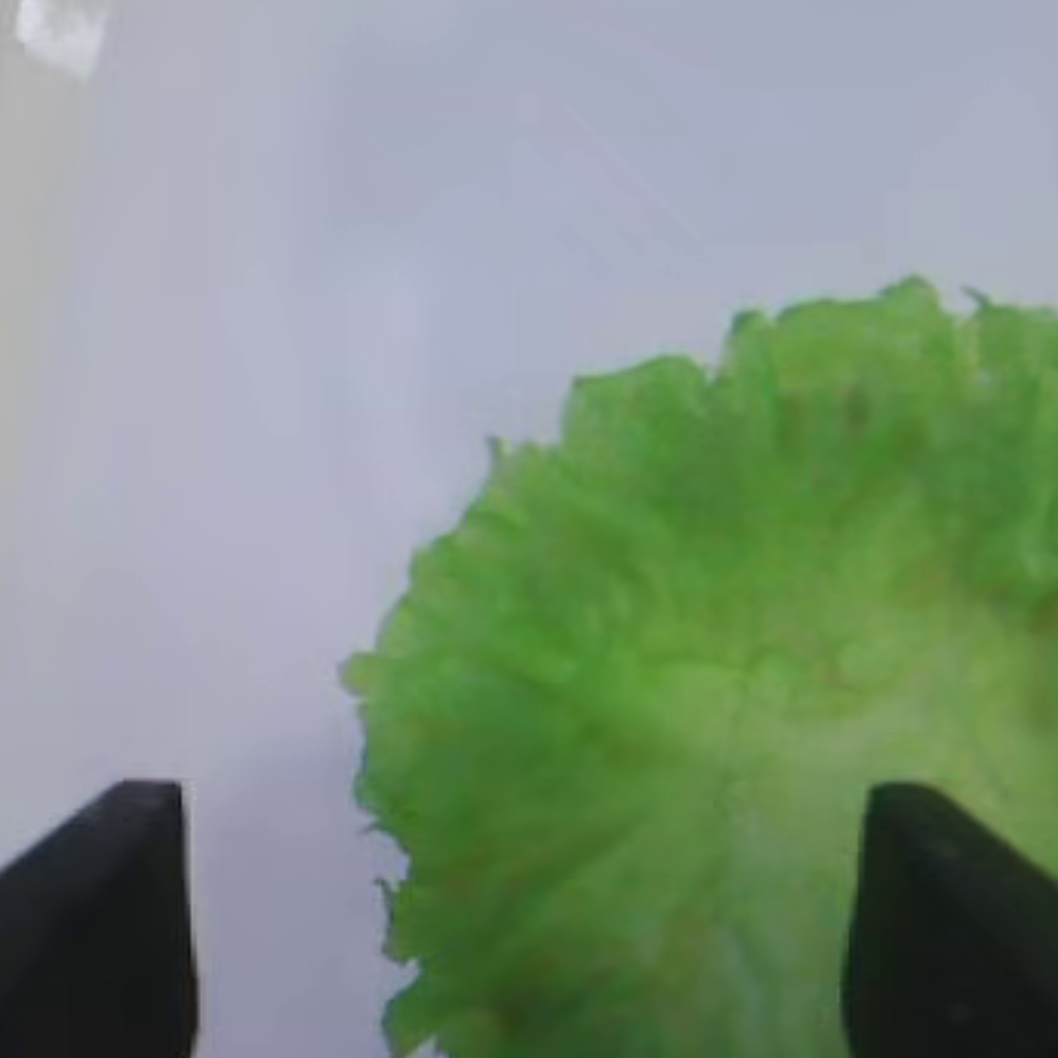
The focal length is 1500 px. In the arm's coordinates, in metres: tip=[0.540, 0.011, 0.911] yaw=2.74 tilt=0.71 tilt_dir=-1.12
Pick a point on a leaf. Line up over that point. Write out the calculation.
Leaf: pixel (856, 635)
Going straight down, the gripper lands at: (766, 842)
Offset right in the picture ≈ 0.010 m
Offset up in the picture ≈ 0.023 m
Picture right, in the arm's axes = (cos(yaw), sin(yaw)) = (cos(2.74), sin(2.74)) = (-0.920, 0.391)
Picture up, in the arm's axes = (-sin(yaw), cos(yaw)) = (-0.391, -0.920)
Move = offset right × picture right + offset up × picture up = 0.010 × (-0.920, 0.391) + 0.023 × (-0.391, -0.920) = (-0.018, -0.017) m
Target = tip + move = (0.540, 0.011) + (-0.018, -0.017) = (0.522, -0.006) m
Length of the move = √((-0.018)² + (-0.017)²) = 0.025 m
Lined up already (within 0.02 m)? 0.025 ≥ 0.02, so no
